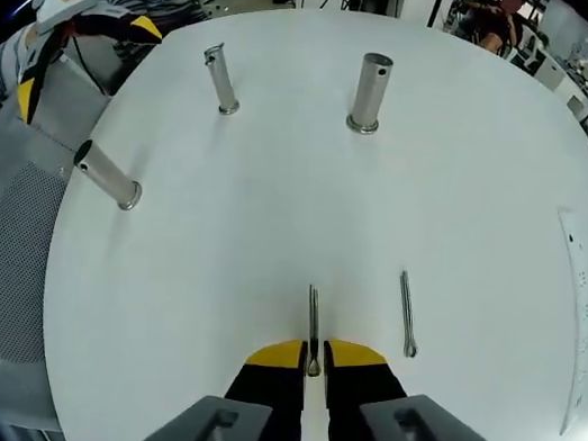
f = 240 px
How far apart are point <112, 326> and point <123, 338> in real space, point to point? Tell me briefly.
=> Somewhere around 1.3 cm.
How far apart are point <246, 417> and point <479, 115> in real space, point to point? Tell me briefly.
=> Somewhere around 32.3 cm.
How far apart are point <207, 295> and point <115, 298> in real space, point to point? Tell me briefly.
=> Somewhere around 7.6 cm.
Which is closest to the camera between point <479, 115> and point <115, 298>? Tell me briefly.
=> Point <115, 298>, I think.
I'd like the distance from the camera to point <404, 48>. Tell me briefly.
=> Somewhere near 25.0 cm.
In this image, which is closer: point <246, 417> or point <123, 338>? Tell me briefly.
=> Point <246, 417> is closest.
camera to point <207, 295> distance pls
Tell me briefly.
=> It's 12.7 cm away.
